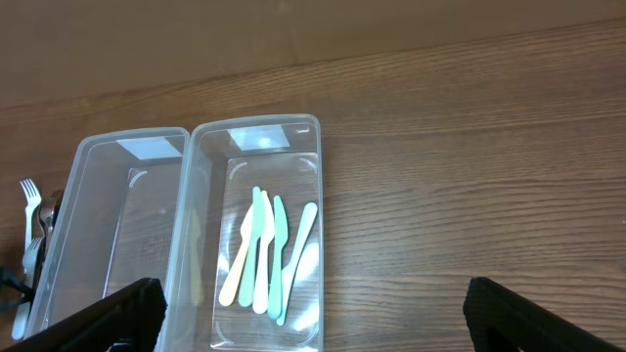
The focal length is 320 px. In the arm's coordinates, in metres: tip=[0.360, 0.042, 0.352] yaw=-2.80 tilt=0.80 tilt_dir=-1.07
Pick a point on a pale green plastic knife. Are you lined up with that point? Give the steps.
Pale green plastic knife: pixel (281, 236)
Spot straight below the gripper: (353, 292)
Error right in the picture: about -0.103 m
Error up in the picture: about 0.078 m
Picture right, in the arm's axes = (cos(yaw), sin(yaw)) = (cos(-2.80), sin(-2.80)) = (-0.942, -0.335)
Picture up, in the arm's axes = (-sin(yaw), cos(yaw)) = (0.335, -0.942)
Move = error right * picture right + error up * picture up = -0.103 * (-0.942, -0.335) + 0.078 * (0.335, -0.942) = (0.123, -0.039) m
Goal = tip + move = (0.360, 0.042) + (0.123, -0.039) = (0.483, 0.003) m
Distance to move = sqrt(0.123^2 + (-0.039)^2) = 0.129 m
Lined up (within 0.02 m)? 0.129 >= 0.02, so no
